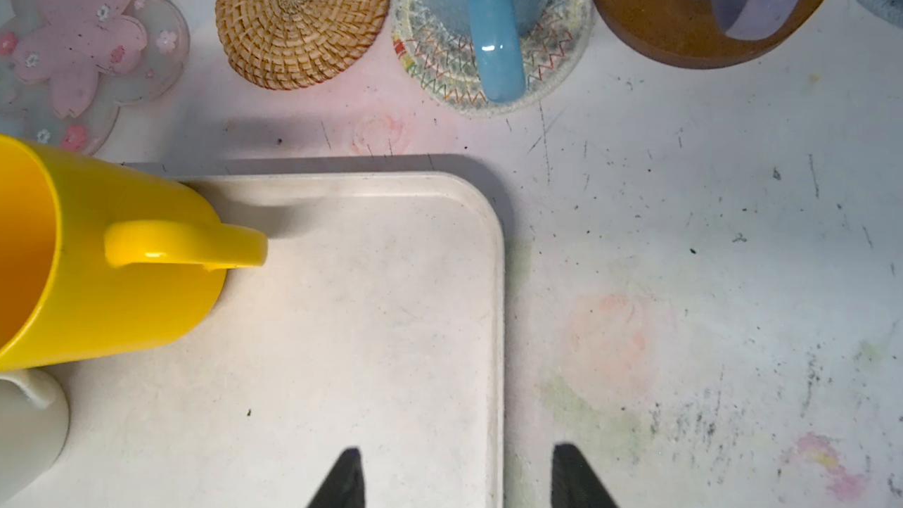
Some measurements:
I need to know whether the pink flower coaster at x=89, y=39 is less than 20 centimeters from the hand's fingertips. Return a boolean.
False
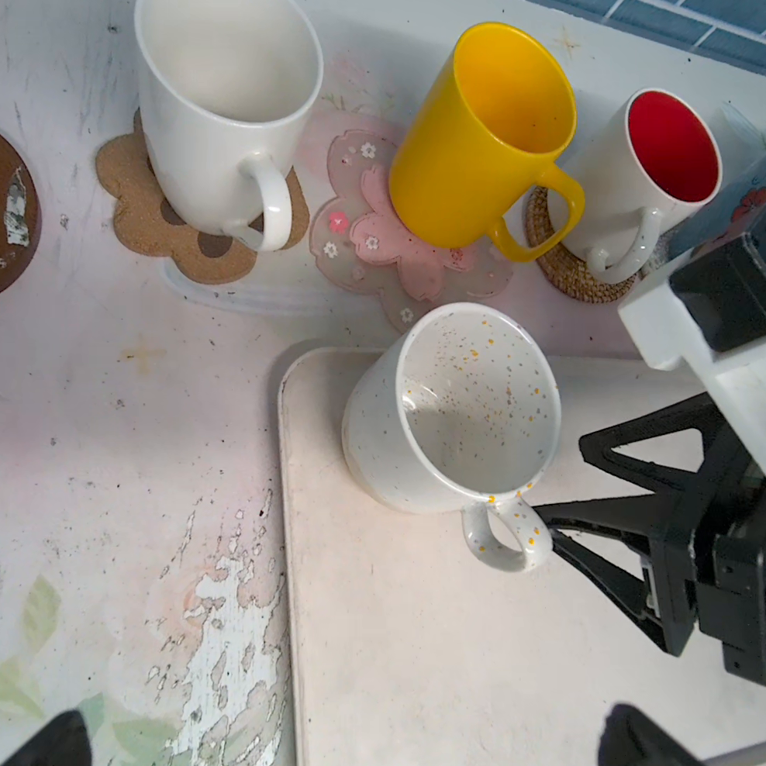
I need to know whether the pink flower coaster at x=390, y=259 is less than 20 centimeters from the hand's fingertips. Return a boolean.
False
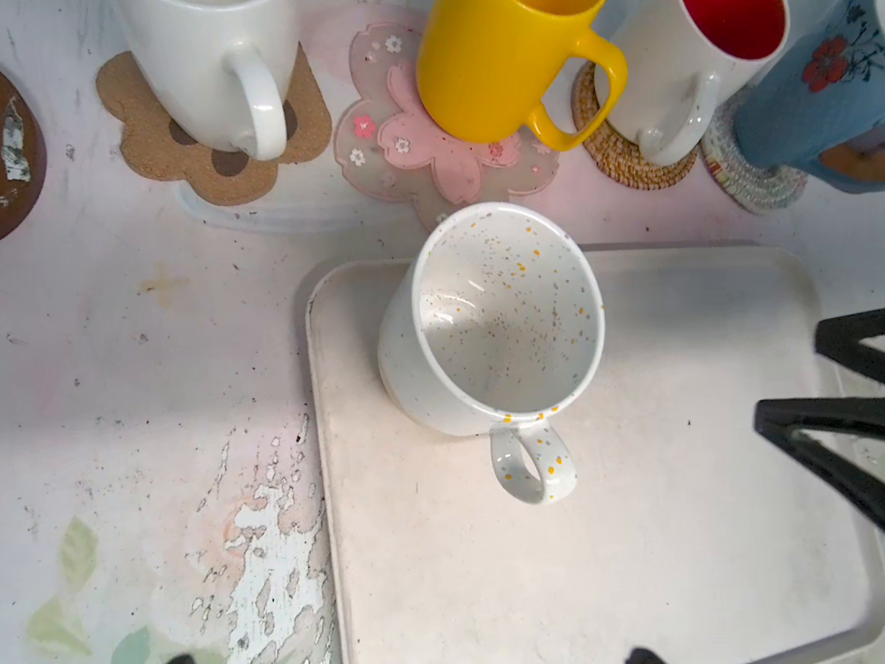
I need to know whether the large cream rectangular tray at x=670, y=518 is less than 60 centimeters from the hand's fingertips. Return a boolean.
True
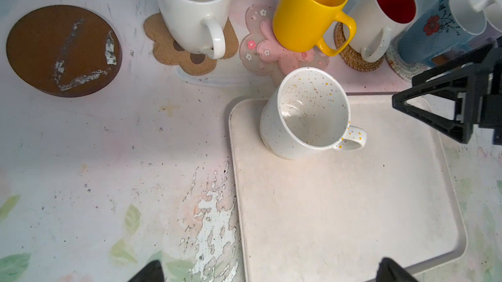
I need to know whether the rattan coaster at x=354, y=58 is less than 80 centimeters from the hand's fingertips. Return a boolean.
True
